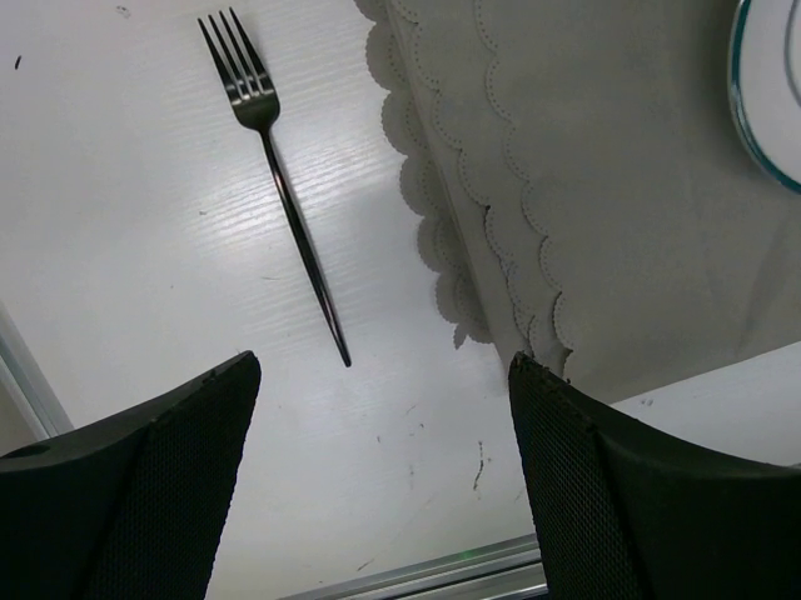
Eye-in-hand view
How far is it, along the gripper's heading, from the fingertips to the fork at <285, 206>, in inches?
about 5.9 inches
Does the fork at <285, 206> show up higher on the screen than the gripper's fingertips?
yes
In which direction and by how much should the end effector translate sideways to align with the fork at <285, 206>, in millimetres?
left: 64 millimetres
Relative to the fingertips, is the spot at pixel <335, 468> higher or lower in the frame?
lower
